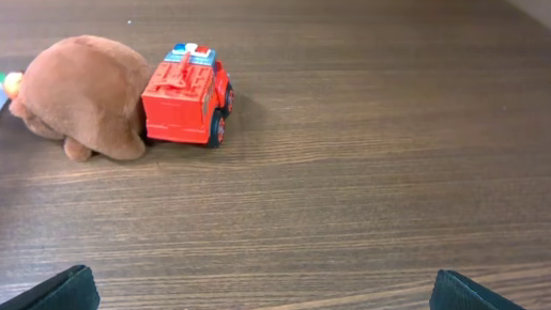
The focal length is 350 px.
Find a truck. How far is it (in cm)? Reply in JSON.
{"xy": [186, 93], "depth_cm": 25.8}
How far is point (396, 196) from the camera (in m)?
0.289
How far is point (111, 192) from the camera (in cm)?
27.6
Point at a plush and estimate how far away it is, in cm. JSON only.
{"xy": [90, 94], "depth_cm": 26.0}
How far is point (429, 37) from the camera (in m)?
0.484
